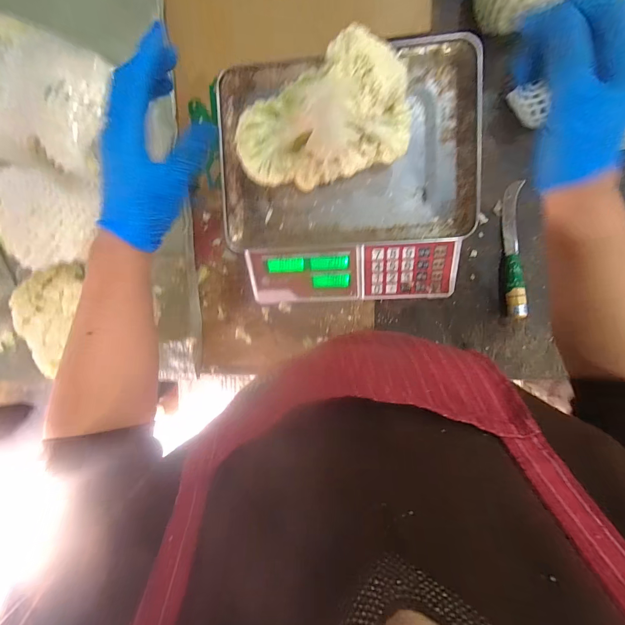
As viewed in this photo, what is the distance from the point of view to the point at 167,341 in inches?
22.23

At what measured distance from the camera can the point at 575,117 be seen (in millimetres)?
227

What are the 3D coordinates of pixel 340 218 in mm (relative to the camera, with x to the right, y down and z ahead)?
(37, -124, 412)

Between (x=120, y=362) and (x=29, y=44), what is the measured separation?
0.429 m

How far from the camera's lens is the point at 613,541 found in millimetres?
151

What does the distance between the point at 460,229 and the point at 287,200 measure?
0.227m

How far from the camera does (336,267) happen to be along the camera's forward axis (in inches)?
18.60

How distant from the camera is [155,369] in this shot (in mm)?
334

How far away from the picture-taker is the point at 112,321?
28.1 cm

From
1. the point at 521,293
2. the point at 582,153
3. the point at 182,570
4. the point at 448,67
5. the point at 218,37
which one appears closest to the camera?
the point at 182,570

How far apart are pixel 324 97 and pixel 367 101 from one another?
0.051 metres

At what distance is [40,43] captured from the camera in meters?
0.393

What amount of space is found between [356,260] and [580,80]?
0.937ft

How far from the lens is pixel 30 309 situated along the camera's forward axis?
1.576 feet

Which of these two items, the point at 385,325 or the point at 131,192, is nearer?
the point at 131,192

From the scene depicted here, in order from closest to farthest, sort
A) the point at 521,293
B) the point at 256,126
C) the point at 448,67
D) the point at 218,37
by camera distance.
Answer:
the point at 256,126
the point at 448,67
the point at 521,293
the point at 218,37

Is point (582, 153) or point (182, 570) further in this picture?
point (582, 153)

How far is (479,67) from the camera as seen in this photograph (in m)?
0.365

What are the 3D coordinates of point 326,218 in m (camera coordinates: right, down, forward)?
(0.018, -0.124, 0.415)

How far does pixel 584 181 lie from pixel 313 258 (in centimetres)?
30.7

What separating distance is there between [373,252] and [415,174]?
11.2 centimetres

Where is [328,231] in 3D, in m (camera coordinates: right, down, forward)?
(0.021, -0.107, 0.415)

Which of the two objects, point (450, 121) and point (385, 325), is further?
point (385, 325)
